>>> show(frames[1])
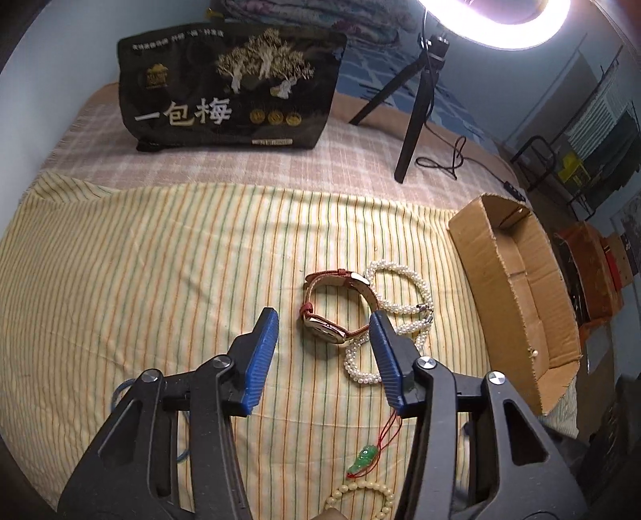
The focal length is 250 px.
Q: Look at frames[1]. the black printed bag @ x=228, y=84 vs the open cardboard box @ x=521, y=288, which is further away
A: open cardboard box
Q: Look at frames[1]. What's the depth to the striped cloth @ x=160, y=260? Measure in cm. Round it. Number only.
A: 17
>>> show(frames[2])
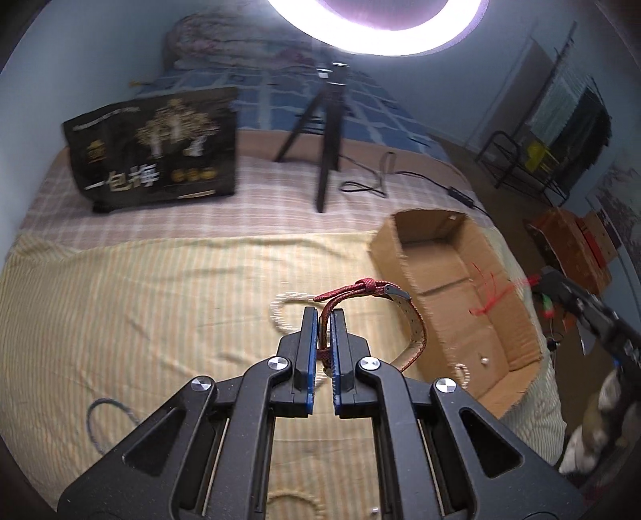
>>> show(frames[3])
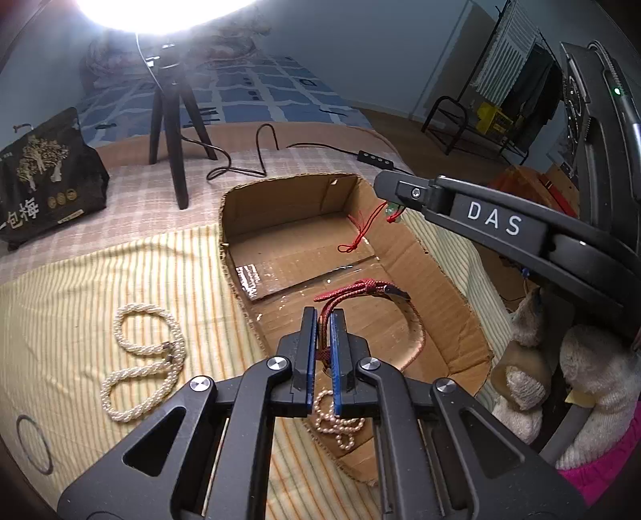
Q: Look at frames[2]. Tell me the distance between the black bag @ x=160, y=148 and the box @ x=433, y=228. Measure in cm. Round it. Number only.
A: 38
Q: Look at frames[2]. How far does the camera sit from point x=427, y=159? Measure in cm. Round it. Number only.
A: 55
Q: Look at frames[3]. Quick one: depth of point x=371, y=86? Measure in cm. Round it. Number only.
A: 149
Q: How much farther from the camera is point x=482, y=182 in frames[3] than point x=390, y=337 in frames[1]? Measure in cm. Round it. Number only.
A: 135
